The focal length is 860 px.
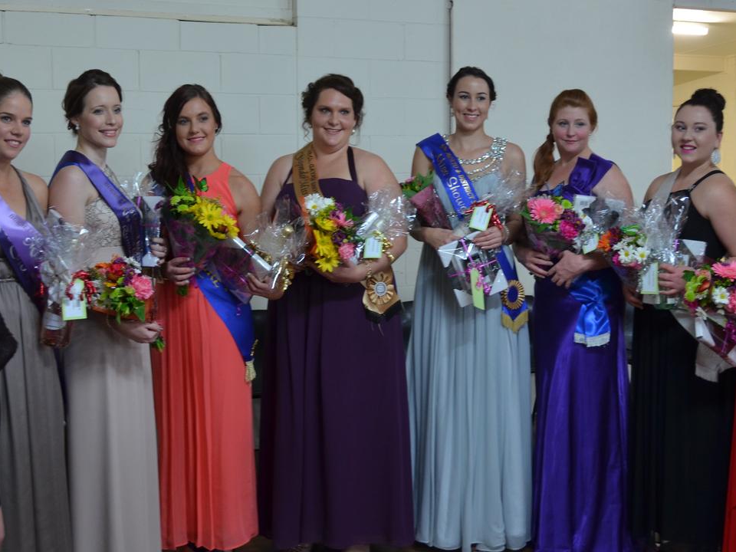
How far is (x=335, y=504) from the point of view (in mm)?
2775

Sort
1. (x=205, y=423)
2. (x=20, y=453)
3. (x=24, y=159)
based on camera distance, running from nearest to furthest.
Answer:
1. (x=20, y=453)
2. (x=205, y=423)
3. (x=24, y=159)

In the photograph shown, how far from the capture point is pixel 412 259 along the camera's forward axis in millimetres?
4932

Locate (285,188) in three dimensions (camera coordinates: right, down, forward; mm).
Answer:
(-277, -295, 2872)

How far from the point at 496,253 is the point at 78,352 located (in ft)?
4.60

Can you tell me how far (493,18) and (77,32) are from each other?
90.6 inches

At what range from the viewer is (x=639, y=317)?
2.91 m

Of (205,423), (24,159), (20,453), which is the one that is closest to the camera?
(20,453)

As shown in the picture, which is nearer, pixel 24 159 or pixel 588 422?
pixel 588 422

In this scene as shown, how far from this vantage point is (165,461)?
2.77 m

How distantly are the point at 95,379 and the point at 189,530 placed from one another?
668 mm

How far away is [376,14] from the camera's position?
473cm

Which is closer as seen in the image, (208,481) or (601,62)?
(208,481)

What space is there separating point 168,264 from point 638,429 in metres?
1.62

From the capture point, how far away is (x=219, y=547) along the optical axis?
9.02 ft

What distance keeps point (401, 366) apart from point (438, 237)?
454mm

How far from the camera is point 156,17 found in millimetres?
4301

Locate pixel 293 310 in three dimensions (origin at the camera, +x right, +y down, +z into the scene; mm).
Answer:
(-248, 116, 2839)

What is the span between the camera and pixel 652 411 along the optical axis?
282 centimetres

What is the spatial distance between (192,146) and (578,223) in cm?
128

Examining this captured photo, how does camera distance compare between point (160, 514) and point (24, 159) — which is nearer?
point (160, 514)

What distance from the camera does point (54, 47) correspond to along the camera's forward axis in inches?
162

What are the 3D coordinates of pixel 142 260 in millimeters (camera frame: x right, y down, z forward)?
(-686, -48, 2593)
